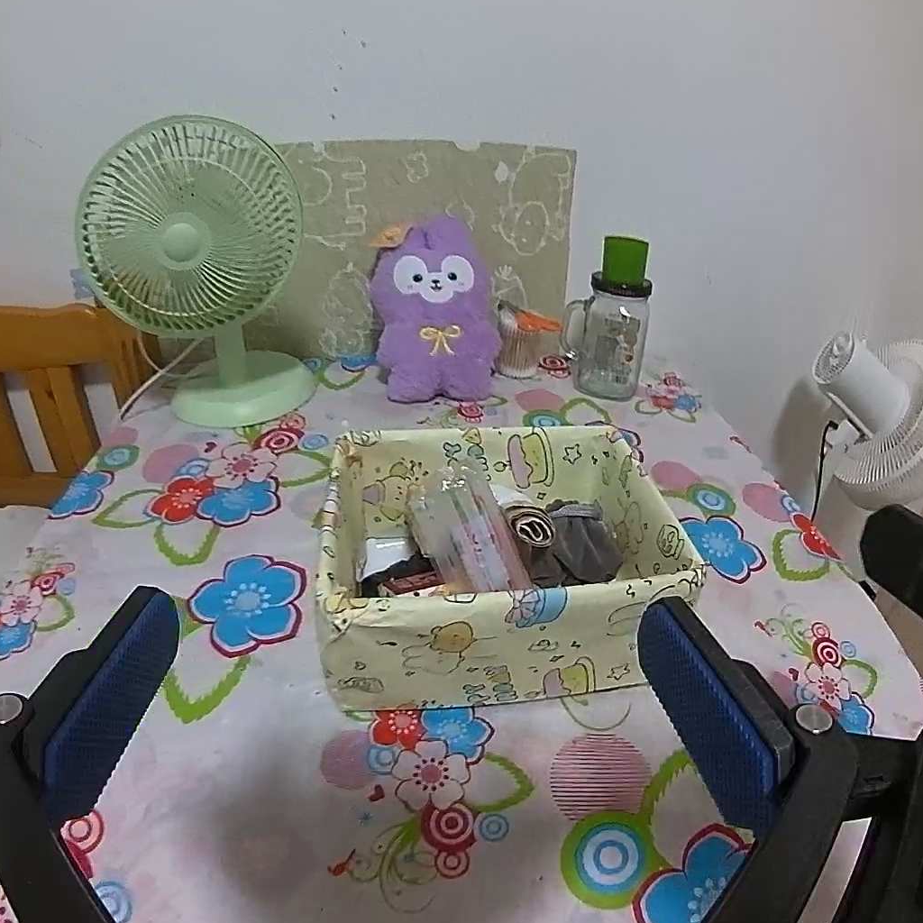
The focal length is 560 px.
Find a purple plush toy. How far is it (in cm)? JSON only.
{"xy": [436, 317], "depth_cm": 58.7}
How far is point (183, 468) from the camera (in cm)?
50.1
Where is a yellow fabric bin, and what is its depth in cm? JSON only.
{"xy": [490, 642], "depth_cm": 24.5}
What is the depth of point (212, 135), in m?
0.399
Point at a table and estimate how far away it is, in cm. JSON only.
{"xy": [254, 813], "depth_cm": 22.7}
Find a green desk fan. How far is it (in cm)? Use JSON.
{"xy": [191, 263], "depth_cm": 43.9}
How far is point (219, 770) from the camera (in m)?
0.247
